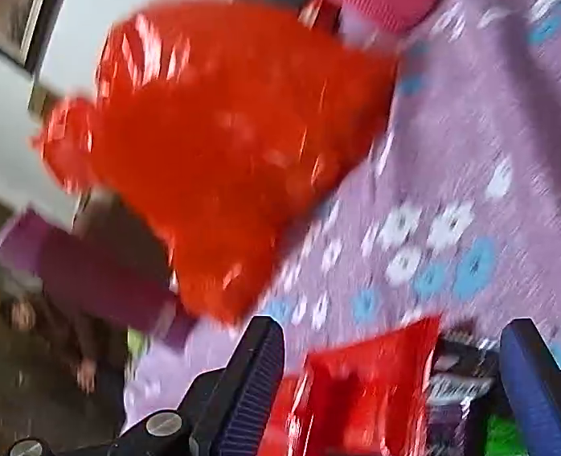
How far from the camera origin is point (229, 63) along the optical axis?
13.24 inches

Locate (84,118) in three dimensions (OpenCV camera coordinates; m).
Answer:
(-0.146, -0.076, 0.337)

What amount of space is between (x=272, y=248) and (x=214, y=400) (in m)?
0.293

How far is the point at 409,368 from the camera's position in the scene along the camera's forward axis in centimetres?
18.3

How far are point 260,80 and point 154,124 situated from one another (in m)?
0.086

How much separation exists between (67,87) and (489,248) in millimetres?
2538

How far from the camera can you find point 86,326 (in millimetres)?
2455

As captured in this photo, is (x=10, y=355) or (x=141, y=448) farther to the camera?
(x=10, y=355)

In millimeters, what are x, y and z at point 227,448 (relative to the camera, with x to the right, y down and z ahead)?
(-11, 39, 83)

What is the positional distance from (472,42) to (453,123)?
0.206 feet

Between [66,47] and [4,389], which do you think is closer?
[66,47]

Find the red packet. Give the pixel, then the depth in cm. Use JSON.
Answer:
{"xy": [366, 403], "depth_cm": 19.2}

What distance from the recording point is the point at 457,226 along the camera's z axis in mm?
219

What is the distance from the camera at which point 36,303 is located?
7.956 ft

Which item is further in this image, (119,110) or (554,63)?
(119,110)

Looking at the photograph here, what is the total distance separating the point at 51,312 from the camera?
7.964 feet

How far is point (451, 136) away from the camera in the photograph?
25.5 centimetres

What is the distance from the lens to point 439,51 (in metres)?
0.320
